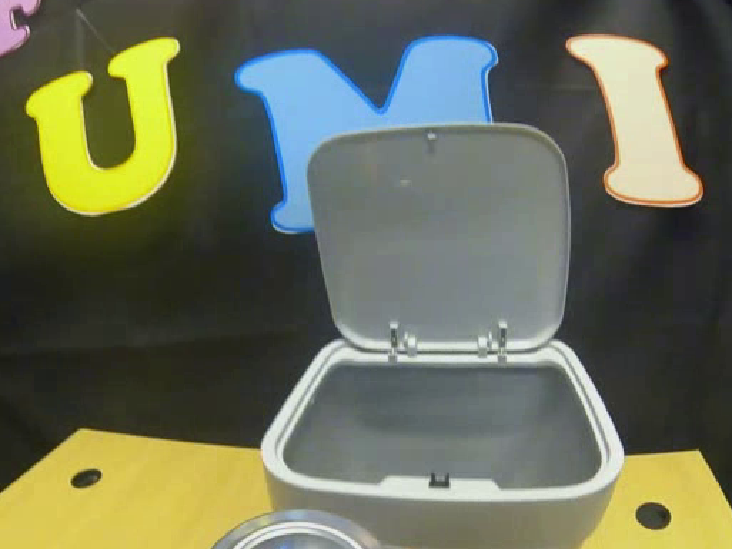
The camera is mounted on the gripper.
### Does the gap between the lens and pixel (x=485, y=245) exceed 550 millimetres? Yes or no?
No.

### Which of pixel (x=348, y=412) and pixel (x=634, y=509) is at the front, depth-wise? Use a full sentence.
The nearer to the camera, of pixel (x=348, y=412) and pixel (x=634, y=509), is pixel (x=348, y=412).

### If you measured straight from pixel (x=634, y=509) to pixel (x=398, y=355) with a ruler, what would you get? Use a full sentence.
The segment joining pixel (x=634, y=509) and pixel (x=398, y=355) has a length of 443 millimetres.

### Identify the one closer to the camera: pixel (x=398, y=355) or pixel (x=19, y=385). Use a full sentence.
Between pixel (x=398, y=355) and pixel (x=19, y=385), the one closer to the camera is pixel (x=398, y=355).

